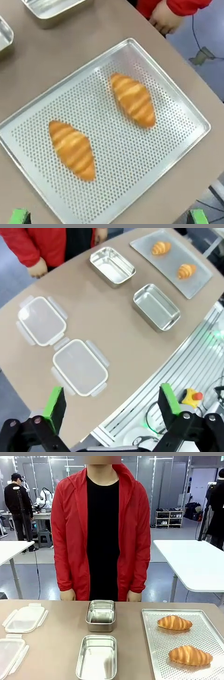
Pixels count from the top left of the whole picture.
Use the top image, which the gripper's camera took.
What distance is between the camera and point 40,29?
2.176 ft

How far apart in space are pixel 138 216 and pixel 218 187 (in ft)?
3.607

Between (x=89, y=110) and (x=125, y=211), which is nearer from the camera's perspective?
(x=125, y=211)

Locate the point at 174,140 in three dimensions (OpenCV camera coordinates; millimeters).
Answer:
(144, 64, 621)

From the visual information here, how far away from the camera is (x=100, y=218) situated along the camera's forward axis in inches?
21.03

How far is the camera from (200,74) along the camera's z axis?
177.9cm

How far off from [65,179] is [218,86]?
1.510m

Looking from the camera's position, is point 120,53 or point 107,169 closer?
point 107,169

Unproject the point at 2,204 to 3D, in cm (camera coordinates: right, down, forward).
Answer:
(-22.7, 18.8, 51.4)

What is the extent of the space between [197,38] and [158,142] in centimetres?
148.2

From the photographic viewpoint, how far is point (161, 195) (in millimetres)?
574

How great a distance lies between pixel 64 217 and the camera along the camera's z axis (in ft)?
1.716

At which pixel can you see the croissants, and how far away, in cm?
[132, 98], 59.0 cm

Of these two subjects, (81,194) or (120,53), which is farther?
(120,53)

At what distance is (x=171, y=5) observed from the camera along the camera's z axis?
718 mm

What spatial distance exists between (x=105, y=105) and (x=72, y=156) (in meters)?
0.150

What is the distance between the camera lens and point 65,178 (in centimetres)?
55.3

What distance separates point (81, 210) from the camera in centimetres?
53.5
